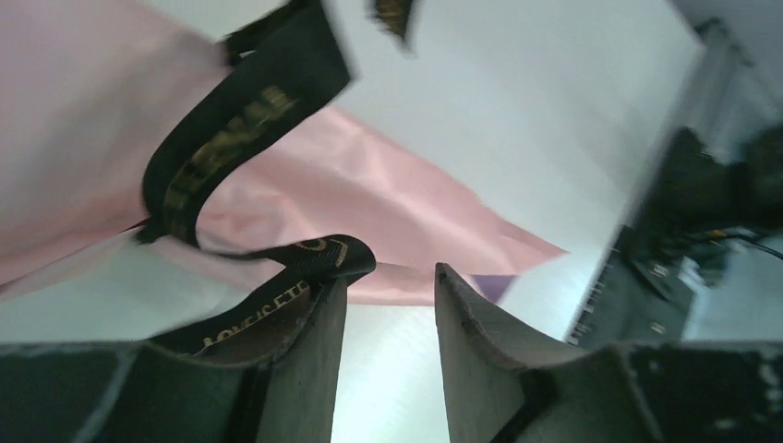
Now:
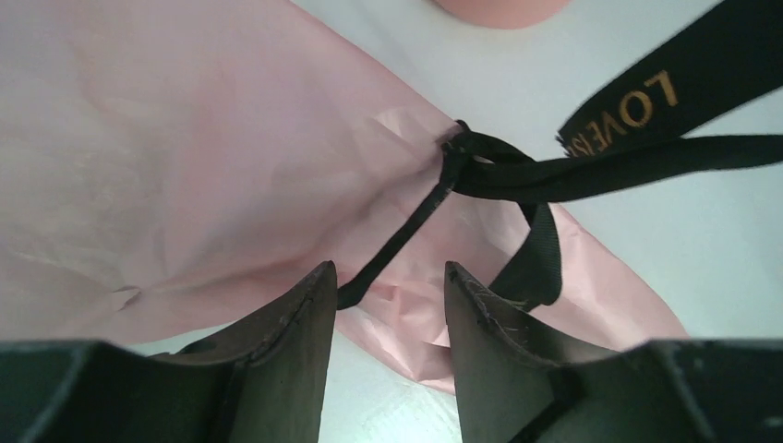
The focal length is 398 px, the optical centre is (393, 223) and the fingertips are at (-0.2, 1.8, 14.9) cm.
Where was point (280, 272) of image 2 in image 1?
[99, 218]
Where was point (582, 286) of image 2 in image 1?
[380, 179]
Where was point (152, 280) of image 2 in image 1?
out of view
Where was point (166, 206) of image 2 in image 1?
out of view
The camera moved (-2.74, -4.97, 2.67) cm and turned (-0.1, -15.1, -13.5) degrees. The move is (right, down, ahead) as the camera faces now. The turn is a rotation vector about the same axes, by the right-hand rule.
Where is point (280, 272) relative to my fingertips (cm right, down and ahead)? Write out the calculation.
In image 1: (99, 218)
Lens distortion: small
Corrected for the turn = (99, 218) rotated by (0.1, 15.1, 13.5) degrees = (244, 170)
Shift in y = 170 - 272 = -102 px
Pixels from centre = 170 - 223 = -53 px
Depth = (focal length * move down - pixels from centre * move ahead) / shift = (398 * (-4.97) - (-53) * 2.67) / (-102) = (-1978.06 - (-141.51)) / (-102) = -1836.55 / (-102) = 18.0 cm
Right of the camera = (x - centre x) * depth / focal length = (280 - 393) * 18.0 / 398 = -5.1 cm
Down from the camera = (y - centre y) * depth / focal length = (272 - 223) * 18.0 / 398 = 2.2 cm
From the fingertips = (right, down, depth) - fingertips = (-5.1, 2.2, 18.0) - (-0.2, 1.8, 14.9) = (-4.9, 0.4, 3.1) cm
If I closed now, would that point be between the fingertips? no
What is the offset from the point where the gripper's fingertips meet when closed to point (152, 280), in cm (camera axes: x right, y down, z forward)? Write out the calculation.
In image 1: out of view, so can't triangulate
Depth by eye ~ 16.4 cm
Right of the camera = (x - centre x) * depth / focal length = (152 - 393) * 16.4 / 398 = -9.9 cm
Down from the camera = (y - centre y) * depth / focal length = (280 - 223) * 16.4 / 398 = 2.3 cm
From the fingertips = (right, down, depth) - fingertips = (-9.9, 2.3, 16.4) - (-0.2, 1.8, 14.9) = (-9.7, 0.5, 1.5) cm
If I closed now, would that point be between the fingertips? no
